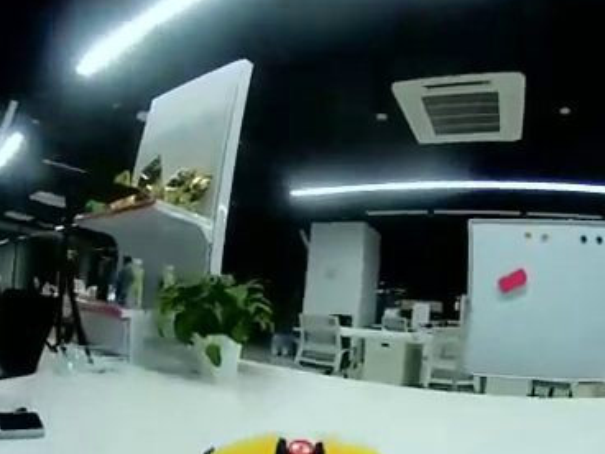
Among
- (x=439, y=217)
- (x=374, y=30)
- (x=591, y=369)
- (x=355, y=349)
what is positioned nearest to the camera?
(x=591, y=369)

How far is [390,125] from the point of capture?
3.02m

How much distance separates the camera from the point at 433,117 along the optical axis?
2.49 meters

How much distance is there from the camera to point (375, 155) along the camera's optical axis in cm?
362.2

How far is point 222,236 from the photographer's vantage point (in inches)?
53.17

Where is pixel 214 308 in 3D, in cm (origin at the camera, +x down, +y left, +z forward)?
(21.7, 24.0, 90.3)

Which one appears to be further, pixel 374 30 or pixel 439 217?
pixel 439 217

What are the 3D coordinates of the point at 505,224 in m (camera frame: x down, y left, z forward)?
(-0.031, -0.770, 1.163)

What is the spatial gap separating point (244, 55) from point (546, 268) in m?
2.34

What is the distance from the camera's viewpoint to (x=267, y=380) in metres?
0.97

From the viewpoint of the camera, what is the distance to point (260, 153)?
385.5 cm

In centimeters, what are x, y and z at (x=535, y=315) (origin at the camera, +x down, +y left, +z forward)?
(28.9, -83.9, 101.6)

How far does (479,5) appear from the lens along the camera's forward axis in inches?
60.51

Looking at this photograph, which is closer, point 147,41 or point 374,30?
point 374,30

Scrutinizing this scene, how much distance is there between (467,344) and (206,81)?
1.68 meters

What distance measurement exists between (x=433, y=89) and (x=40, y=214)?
690.5 cm

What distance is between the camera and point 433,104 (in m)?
2.31

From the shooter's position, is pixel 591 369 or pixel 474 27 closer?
pixel 591 369

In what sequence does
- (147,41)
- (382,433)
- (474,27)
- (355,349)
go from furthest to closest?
(355,349)
(147,41)
(474,27)
(382,433)

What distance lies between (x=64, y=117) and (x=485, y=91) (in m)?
4.00

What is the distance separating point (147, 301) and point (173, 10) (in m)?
1.71

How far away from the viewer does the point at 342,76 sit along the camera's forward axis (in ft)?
8.11

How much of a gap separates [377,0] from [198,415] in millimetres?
2166
